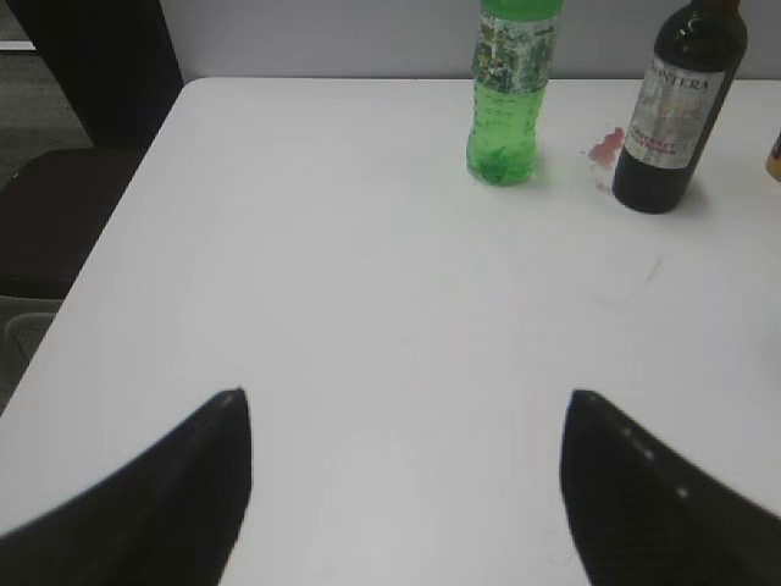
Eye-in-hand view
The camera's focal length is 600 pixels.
tool tip to the bottle located at (703, 39): 39.0 cm.
